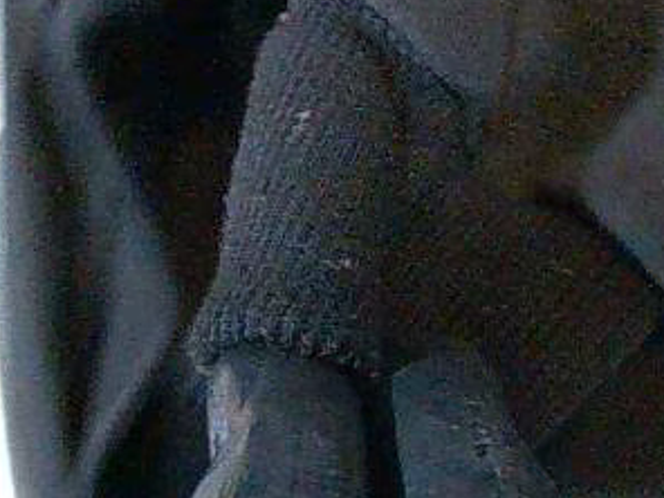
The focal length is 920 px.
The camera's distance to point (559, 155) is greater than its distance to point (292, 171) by 0.021 m.
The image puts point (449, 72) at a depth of 0.109 m.
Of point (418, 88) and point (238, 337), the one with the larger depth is point (418, 88).
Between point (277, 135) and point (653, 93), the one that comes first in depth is point (277, 135).
